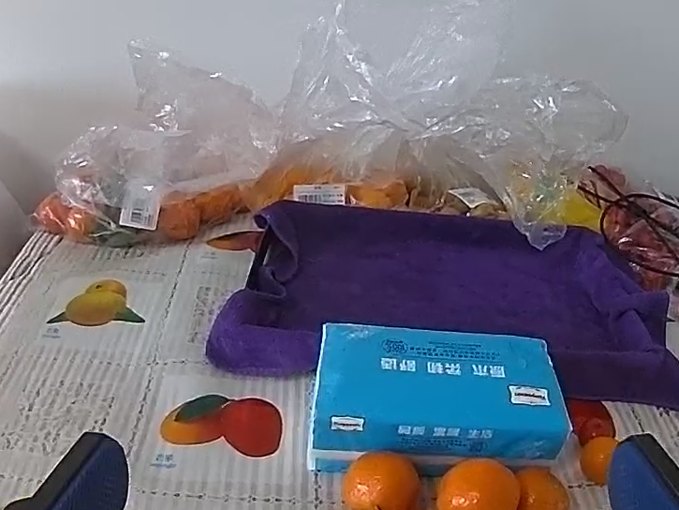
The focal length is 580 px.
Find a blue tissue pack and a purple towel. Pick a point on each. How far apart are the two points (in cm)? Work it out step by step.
Blue tissue pack: at (438, 398), depth ≈ 32.9 cm
Purple towel: at (330, 262), depth ≈ 54.1 cm
Gap across the image ≈ 11.3 cm
Depth gap = 54.1 − 32.9 = 21.2 cm
Distance = √(gap across the image² + depth gap²) = √(11.3² + 21.2²) = 24.0 cm
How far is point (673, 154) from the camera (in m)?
0.716
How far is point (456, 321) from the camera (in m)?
0.484
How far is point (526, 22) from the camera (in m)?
0.612
